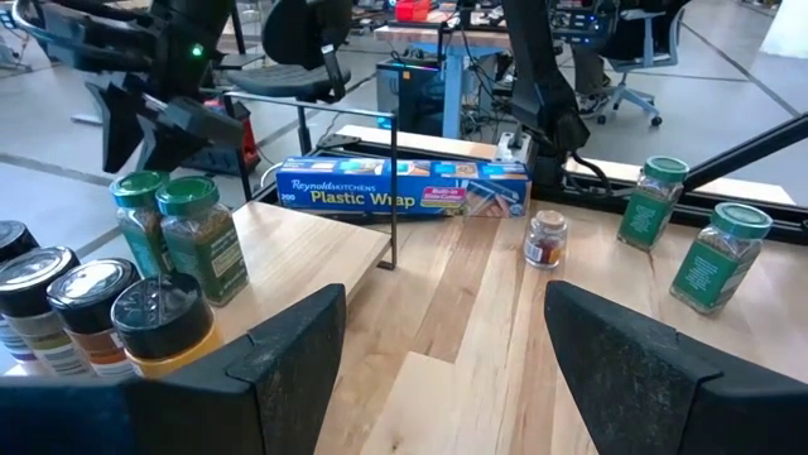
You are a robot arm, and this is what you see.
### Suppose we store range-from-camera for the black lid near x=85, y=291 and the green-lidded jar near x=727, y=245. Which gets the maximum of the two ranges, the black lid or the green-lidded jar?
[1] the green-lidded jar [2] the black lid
1

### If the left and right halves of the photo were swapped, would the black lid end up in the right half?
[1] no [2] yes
2

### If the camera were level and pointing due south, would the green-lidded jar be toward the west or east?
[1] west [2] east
1

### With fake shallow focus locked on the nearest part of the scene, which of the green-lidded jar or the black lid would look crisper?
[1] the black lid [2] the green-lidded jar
1

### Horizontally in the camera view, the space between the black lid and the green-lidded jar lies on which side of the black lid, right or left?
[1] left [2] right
2

